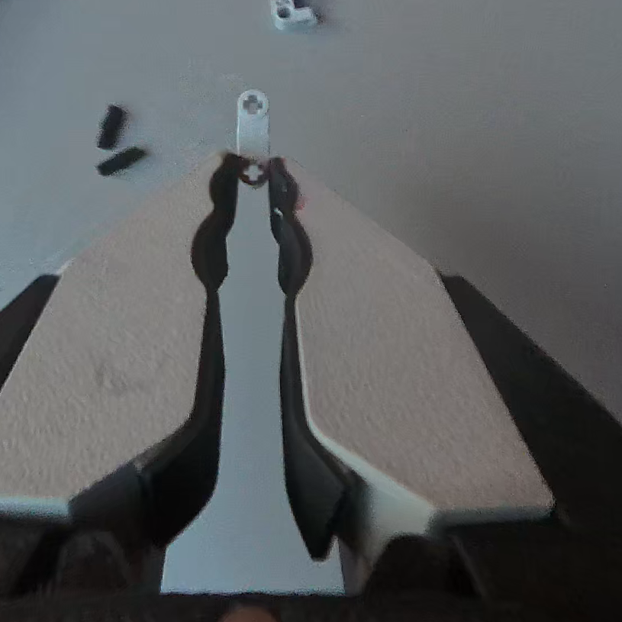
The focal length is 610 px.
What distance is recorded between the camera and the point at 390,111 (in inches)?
8.73

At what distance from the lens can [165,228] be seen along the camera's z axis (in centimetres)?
10.3

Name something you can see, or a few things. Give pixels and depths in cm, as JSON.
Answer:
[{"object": "grey table", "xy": [475, 120], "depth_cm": 22.4}, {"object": "small flat light-grey beam", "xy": [252, 130], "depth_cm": 14.2}]

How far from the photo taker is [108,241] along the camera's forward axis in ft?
0.33

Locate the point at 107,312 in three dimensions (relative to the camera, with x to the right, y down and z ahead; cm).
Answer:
(-3.0, -0.1, 8.7)

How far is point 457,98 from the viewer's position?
0.22m

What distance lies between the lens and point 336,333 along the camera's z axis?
88 millimetres

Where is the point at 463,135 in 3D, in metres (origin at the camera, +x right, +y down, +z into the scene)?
(0.055, -0.067, 0.223)

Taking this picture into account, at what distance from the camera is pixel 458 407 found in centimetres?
7.9

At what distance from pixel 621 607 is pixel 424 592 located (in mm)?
18

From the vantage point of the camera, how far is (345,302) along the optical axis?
0.09 metres

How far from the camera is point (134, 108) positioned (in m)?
0.21
